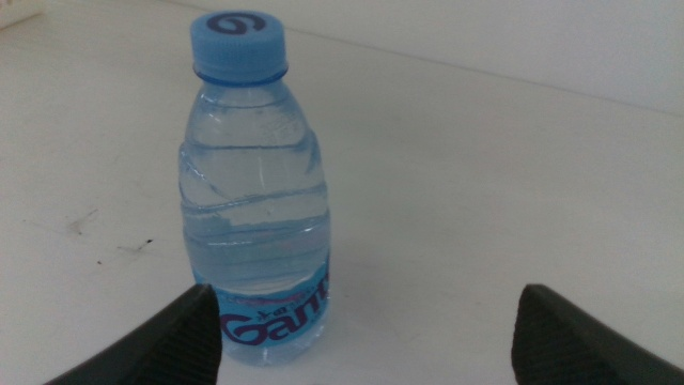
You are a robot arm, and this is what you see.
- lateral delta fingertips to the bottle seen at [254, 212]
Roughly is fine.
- It comes to 0.04 m left.
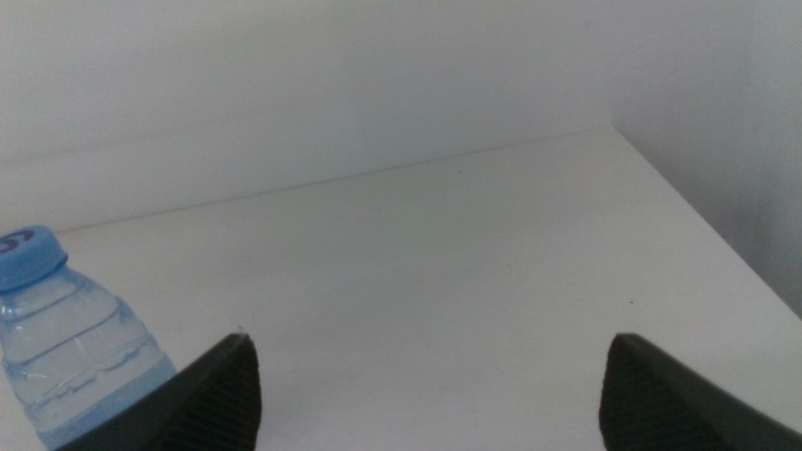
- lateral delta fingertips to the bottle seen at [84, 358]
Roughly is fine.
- It comes to 0.14 m left.
